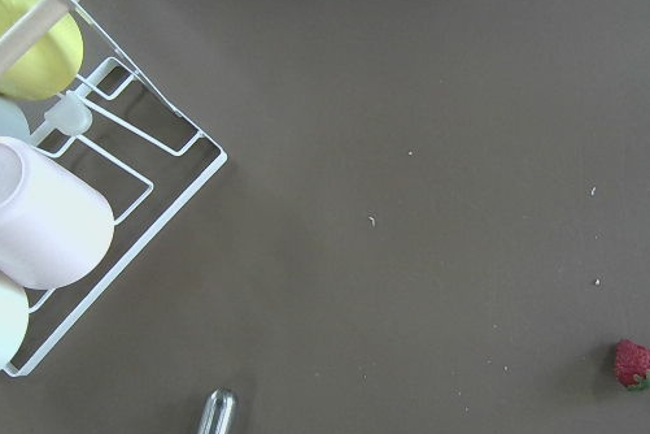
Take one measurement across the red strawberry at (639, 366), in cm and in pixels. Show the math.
Physical span ≈ 3.0 cm
Edges: (639, 346), (639, 390)
Apparent span = 390 − 346 = 44 px
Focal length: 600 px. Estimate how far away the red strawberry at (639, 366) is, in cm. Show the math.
Distance = focal length × physical span ÷ apparent span = 600 × 3.0 ÷ 44 = 40.9 cm
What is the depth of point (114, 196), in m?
0.485
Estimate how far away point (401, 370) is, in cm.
44.9
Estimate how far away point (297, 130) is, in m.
0.495
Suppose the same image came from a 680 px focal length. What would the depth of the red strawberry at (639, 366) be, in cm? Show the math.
Distance = focal length × physical span ÷ apparent span = 680 × 3.0 ÷ 44 = 46.4 cm
